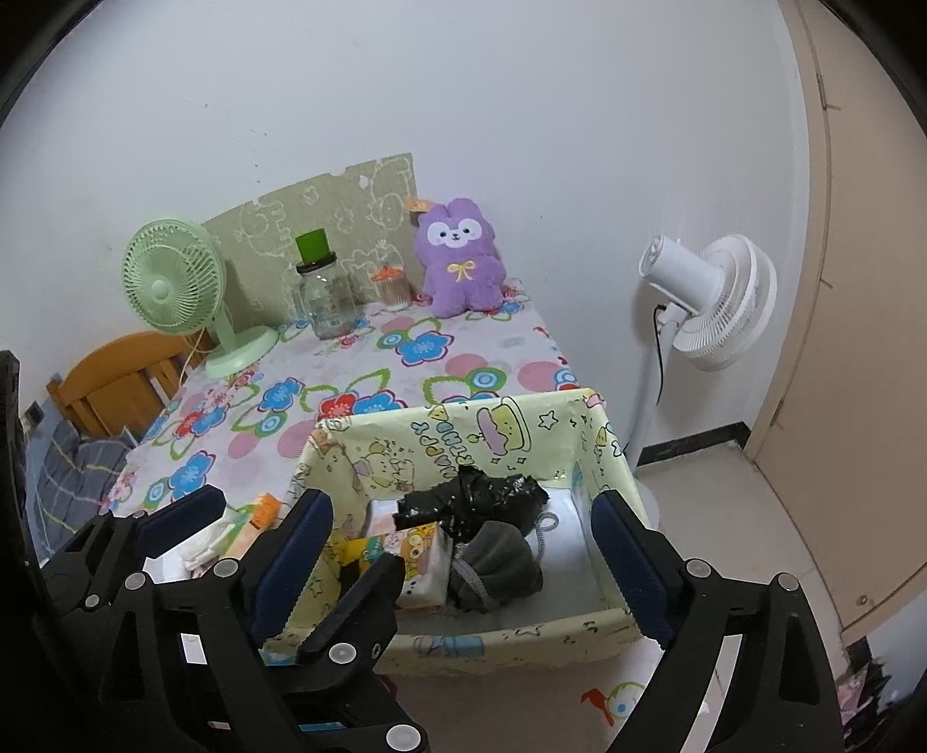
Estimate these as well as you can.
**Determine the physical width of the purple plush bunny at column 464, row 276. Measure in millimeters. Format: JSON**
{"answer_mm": 124}

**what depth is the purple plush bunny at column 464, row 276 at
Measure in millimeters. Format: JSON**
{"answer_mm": 545}

